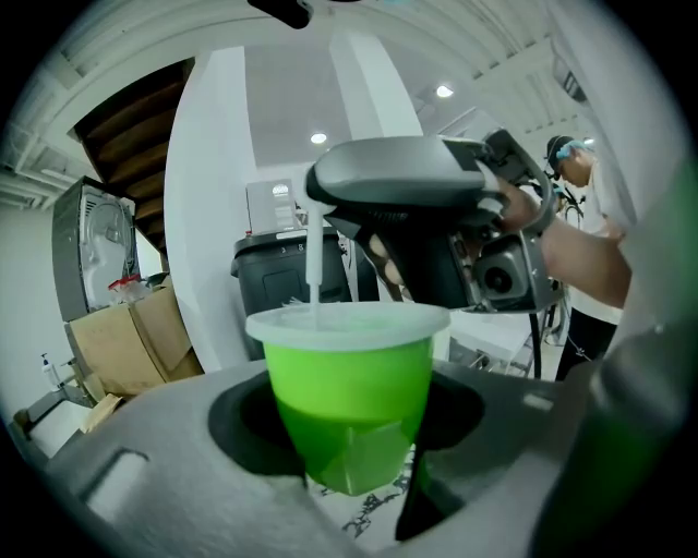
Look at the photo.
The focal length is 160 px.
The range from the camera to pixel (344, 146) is 57 mm.
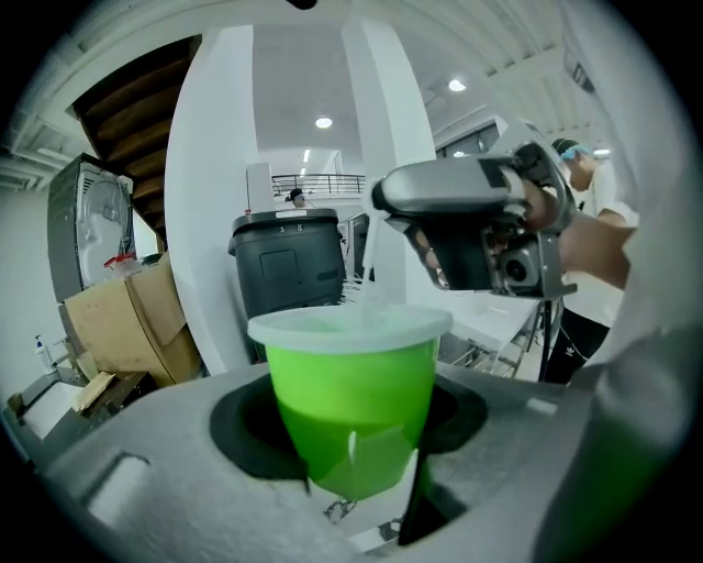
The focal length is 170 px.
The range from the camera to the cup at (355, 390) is 54 mm.
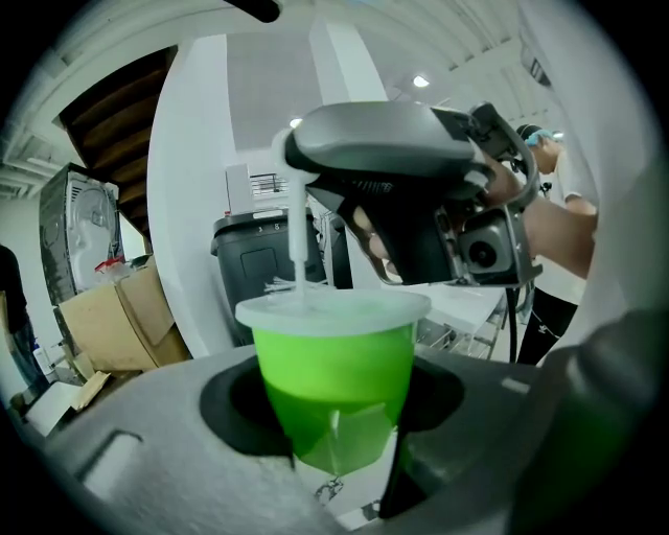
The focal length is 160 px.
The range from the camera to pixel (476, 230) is 78 mm.
